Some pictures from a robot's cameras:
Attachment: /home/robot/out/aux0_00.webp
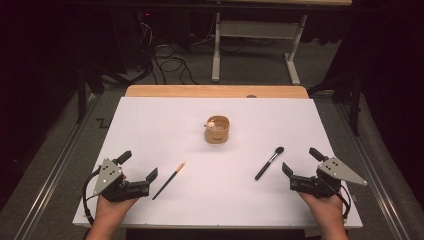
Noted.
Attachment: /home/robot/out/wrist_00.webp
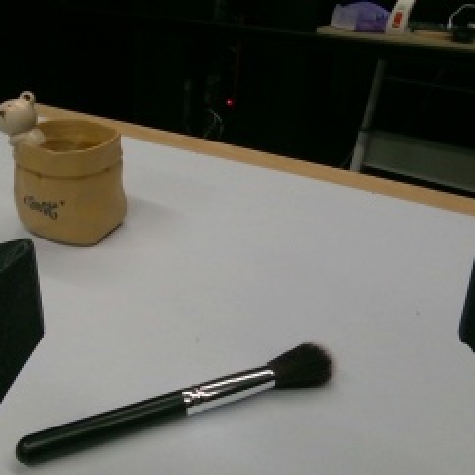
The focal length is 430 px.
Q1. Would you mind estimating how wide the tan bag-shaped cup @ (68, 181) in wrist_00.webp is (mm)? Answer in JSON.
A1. {"answer_mm": 77}

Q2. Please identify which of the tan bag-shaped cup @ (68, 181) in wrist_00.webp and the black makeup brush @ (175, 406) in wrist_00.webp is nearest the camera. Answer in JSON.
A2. {"answer": "black makeup brush"}

